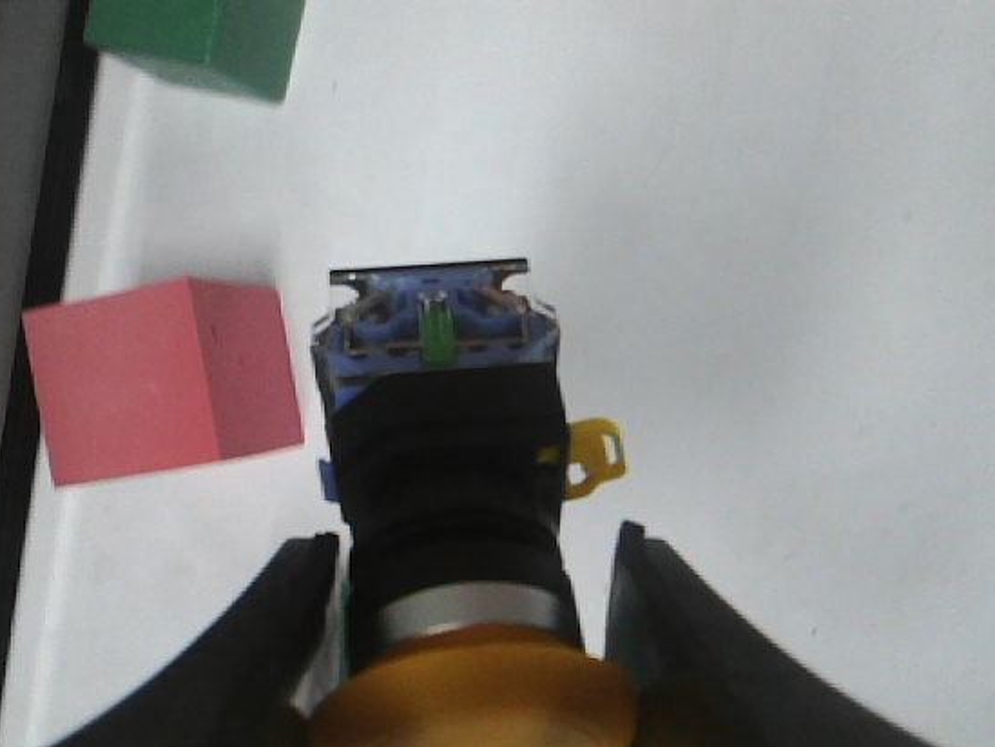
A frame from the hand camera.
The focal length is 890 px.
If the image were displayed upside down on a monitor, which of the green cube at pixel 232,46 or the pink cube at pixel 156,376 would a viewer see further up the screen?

the pink cube

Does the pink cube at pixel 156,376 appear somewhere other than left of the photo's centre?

no

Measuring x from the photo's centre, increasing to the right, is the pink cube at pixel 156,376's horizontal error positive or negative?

negative

